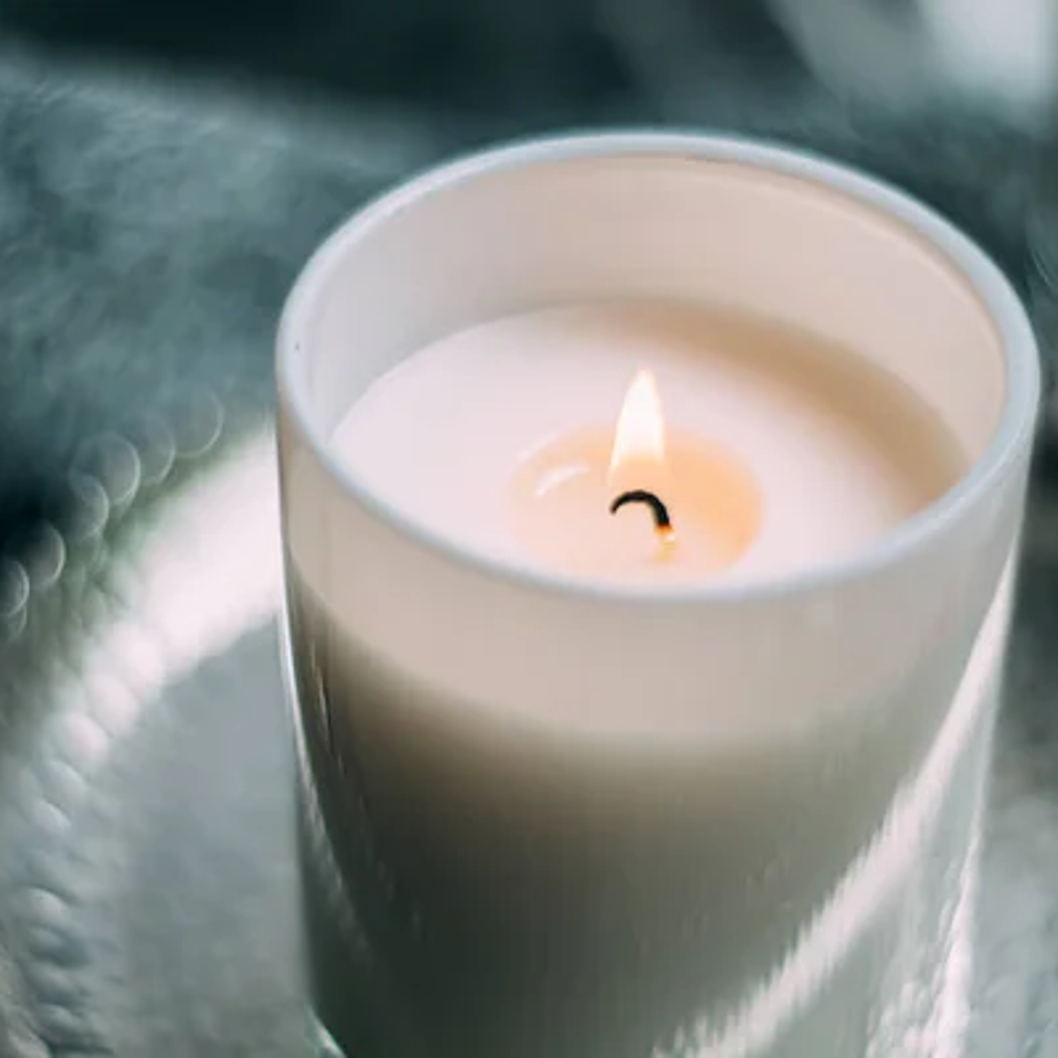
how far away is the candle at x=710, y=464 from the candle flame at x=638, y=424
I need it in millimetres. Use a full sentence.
The segment joining the candle flame at x=638, y=424 and the candle at x=710, y=464 has a length of 11 mm.
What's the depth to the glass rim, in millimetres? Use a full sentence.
Looking through the camera, the glass rim is about 341 mm away.
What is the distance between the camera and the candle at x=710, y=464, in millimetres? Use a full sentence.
The camera is separated from the candle at x=710, y=464 by 350 mm.
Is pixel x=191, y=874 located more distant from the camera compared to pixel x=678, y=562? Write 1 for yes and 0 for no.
1
